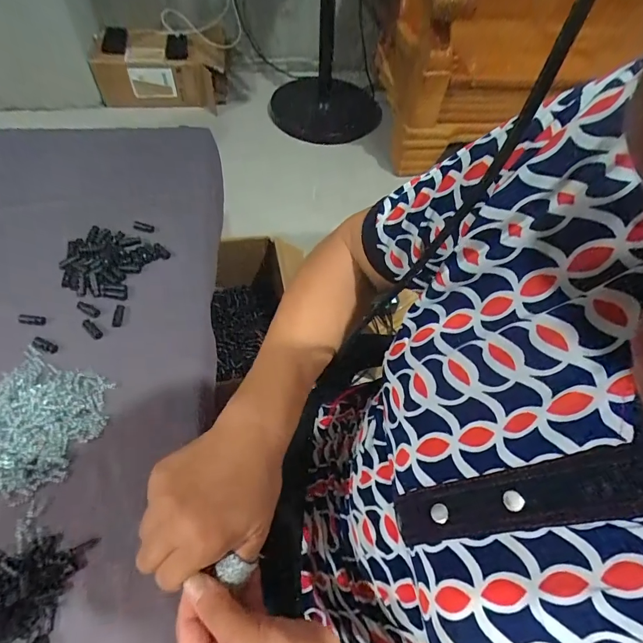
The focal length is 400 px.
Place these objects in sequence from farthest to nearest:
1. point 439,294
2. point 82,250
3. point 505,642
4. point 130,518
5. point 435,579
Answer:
point 82,250 → point 130,518 → point 439,294 → point 435,579 → point 505,642

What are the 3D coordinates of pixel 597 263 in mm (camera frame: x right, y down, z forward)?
(140, -29, 202)

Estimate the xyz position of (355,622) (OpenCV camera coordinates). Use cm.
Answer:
(2.8, 25.2, 33.3)

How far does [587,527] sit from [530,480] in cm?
2.9

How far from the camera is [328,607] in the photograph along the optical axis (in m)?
0.352

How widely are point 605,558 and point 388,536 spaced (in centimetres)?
14.4

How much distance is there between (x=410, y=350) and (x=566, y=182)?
13.7cm

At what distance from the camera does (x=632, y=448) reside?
171 mm

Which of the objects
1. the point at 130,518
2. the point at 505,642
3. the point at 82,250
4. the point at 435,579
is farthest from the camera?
the point at 82,250

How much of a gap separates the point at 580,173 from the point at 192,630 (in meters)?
0.350

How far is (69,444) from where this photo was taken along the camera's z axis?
353mm

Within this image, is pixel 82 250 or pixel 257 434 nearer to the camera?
pixel 257 434

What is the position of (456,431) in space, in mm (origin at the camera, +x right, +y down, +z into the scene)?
(82, 67, 244)

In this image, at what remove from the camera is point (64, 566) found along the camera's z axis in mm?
303

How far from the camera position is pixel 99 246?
47.4 centimetres

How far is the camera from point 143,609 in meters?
0.296

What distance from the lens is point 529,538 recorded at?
0.199 m

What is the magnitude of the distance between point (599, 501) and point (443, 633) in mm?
107

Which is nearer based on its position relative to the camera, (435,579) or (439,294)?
(435,579)

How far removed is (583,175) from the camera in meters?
0.207

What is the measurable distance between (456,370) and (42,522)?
1.115 feet

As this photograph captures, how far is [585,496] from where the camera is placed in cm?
18.4

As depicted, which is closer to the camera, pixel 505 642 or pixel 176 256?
pixel 505 642
